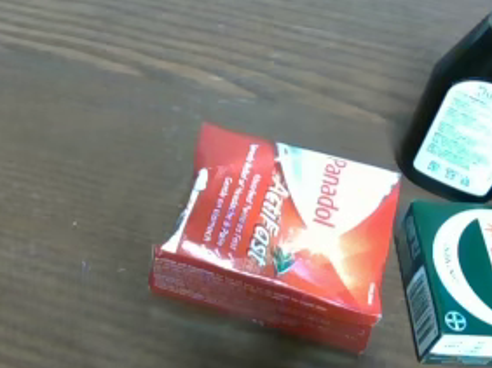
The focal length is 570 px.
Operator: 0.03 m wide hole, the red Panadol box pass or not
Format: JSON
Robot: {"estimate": false}
